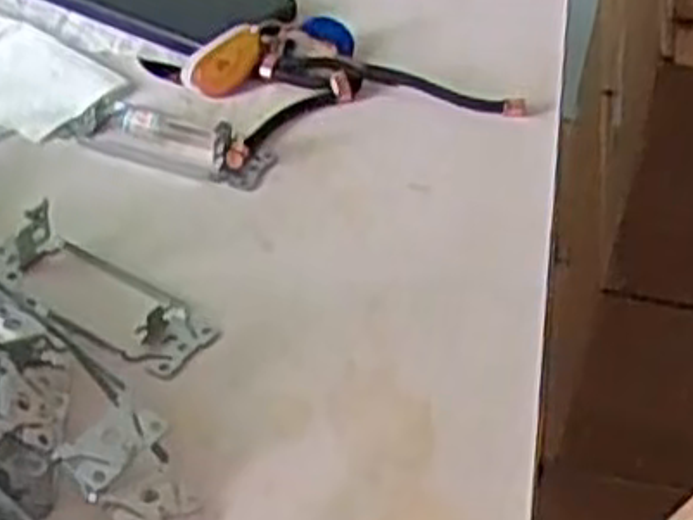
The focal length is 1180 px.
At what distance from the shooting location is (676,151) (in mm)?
830

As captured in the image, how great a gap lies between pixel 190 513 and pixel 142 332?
8.3cm

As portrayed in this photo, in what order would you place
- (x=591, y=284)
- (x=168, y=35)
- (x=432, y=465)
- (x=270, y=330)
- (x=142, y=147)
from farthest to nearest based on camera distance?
1. (x=591, y=284)
2. (x=168, y=35)
3. (x=142, y=147)
4. (x=270, y=330)
5. (x=432, y=465)

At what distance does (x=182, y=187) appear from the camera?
0.52 metres

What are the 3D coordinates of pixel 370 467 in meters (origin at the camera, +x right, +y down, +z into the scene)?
(0.008, 0.072, 0.411)

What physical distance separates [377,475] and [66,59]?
0.980 ft

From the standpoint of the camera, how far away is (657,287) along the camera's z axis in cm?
91.2

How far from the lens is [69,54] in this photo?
0.60m

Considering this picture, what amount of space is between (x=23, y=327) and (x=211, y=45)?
0.761 ft

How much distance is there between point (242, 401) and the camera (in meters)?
0.43

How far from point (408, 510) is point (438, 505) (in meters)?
0.01

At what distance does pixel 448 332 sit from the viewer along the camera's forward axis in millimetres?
464

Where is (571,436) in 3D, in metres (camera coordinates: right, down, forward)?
(0.182, 0.143, 0.964)

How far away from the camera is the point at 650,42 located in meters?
1.14

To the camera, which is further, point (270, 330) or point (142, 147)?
point (142, 147)

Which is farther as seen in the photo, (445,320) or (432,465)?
(445,320)

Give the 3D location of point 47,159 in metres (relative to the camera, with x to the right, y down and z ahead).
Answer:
(-0.136, -0.046, 0.535)

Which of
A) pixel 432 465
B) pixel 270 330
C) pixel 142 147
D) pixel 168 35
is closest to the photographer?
pixel 432 465

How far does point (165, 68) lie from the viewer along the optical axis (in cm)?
60.7

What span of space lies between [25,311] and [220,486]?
93 millimetres

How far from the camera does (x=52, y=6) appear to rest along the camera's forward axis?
635mm

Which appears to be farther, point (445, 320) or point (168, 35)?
point (168, 35)

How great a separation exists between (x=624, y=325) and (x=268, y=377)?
545mm
